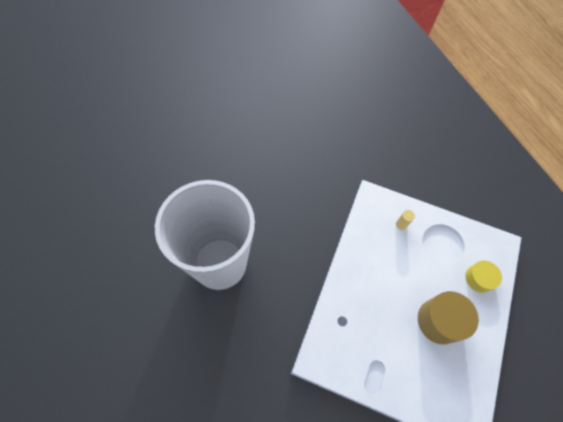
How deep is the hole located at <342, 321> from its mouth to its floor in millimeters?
About 10 millimeters

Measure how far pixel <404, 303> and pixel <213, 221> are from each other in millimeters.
About 176 millimeters

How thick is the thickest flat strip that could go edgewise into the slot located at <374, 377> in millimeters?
About 13 millimeters

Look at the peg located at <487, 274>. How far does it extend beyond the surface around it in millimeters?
About 13 millimeters

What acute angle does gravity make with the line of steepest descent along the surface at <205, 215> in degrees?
About 6°

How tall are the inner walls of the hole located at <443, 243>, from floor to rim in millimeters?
About 5 millimeters

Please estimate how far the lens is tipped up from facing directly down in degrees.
About 25°

